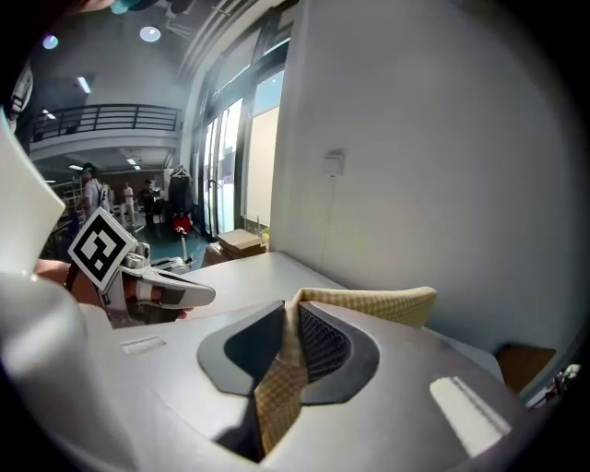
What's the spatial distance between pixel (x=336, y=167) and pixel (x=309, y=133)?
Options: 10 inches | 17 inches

10 inches

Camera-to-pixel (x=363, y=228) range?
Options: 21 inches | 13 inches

21 inches

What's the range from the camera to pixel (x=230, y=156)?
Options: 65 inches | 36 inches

65 inches

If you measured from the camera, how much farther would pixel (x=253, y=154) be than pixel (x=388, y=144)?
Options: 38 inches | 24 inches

38 inches

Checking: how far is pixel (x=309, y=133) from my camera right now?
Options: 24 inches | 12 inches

24 inches

